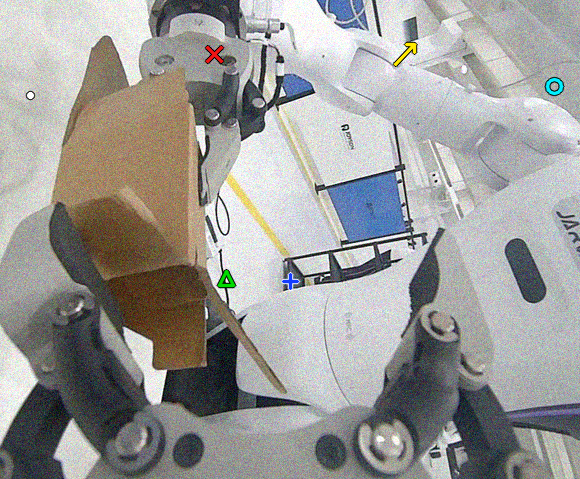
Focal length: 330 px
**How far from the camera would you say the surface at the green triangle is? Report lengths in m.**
approx. 1.83 m

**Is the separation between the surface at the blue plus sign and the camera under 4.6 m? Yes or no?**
yes

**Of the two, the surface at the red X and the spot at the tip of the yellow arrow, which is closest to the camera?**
the surface at the red X

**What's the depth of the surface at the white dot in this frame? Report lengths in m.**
approx. 0.27 m

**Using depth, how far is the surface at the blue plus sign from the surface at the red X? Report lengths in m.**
approx. 2.50 m

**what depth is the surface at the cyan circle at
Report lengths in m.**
approx. 3.85 m

